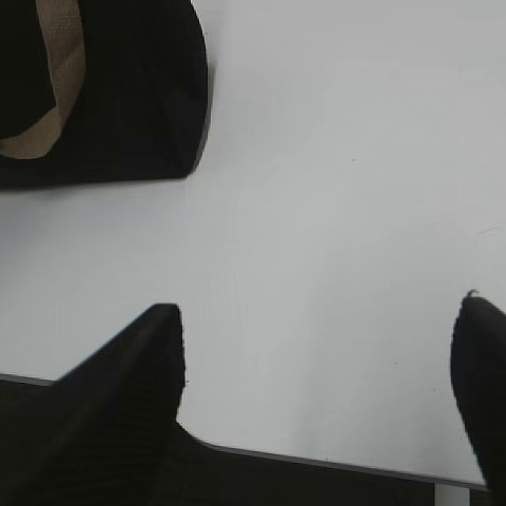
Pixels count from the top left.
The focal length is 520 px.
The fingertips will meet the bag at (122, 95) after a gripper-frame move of 0.129 m to the left, 0.012 m up and 0.266 m forward.
